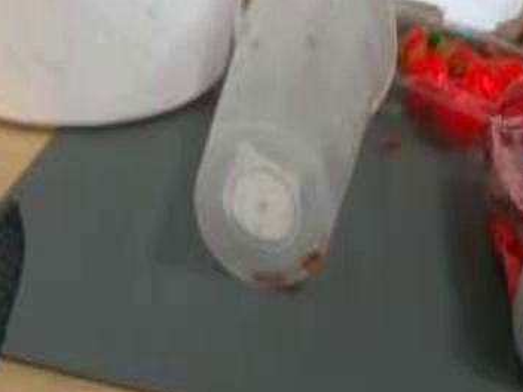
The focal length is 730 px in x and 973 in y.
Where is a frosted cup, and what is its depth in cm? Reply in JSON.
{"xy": [315, 31], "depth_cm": 32.7}
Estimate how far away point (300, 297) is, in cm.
30.0
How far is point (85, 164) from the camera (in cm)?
37.0
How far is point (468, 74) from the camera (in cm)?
43.9
